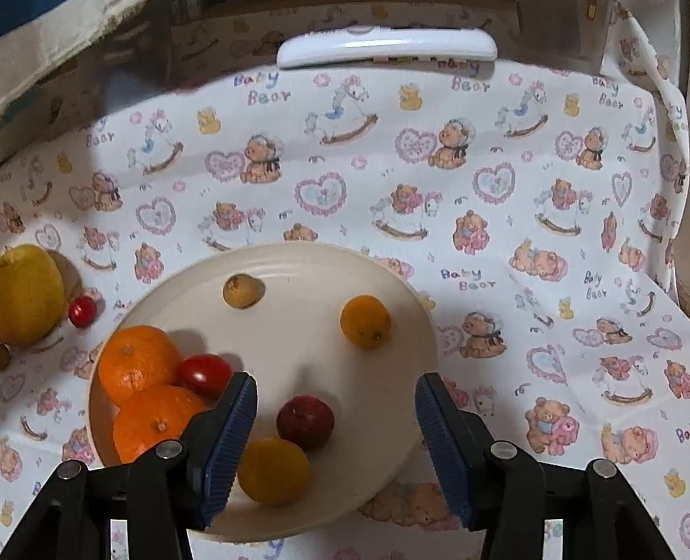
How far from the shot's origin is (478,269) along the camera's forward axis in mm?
256

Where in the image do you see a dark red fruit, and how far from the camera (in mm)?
(305, 421), 146 mm

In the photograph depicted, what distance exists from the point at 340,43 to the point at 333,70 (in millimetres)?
19

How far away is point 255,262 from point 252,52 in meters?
0.19

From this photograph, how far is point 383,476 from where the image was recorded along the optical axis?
12.1 cm

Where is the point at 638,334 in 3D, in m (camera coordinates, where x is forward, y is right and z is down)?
(0.210, 0.231, 0.041)

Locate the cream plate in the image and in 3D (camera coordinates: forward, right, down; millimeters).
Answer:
(413, 302), at (196, 38, 12)

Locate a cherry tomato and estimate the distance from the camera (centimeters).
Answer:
(204, 372), 16.7 centimeters

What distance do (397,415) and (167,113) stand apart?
232mm

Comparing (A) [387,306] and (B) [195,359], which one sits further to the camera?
(A) [387,306]

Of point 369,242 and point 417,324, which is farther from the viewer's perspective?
point 369,242

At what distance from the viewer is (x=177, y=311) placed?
225mm

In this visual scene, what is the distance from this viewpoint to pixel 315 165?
0.780 feet

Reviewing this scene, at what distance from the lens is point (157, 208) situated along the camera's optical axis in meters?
0.25

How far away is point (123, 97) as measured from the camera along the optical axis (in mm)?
204

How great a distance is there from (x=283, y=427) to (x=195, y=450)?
0.08 meters

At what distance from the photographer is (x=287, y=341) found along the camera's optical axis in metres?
0.21

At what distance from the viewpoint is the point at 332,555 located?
116 mm

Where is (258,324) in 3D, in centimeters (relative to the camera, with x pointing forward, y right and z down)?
(22.0, -5.4, 2.8)

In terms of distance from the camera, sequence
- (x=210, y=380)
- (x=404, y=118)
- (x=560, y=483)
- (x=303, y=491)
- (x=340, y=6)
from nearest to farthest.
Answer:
(x=560, y=483) → (x=303, y=491) → (x=210, y=380) → (x=404, y=118) → (x=340, y=6)

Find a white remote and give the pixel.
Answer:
[386,45]
